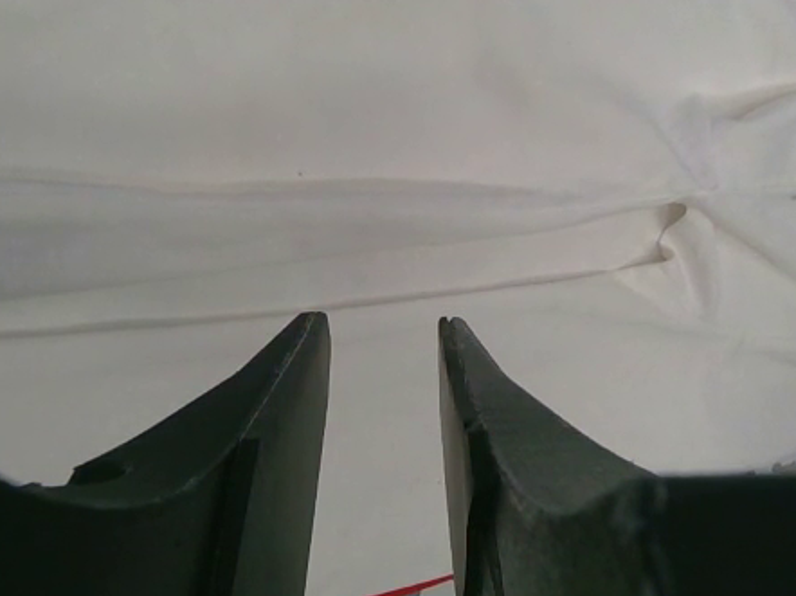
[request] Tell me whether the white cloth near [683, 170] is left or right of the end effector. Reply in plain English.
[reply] Measured against the claw, the white cloth lies right.
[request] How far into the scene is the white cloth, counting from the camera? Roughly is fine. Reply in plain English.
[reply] The distance between the lens and the white cloth is 29cm.
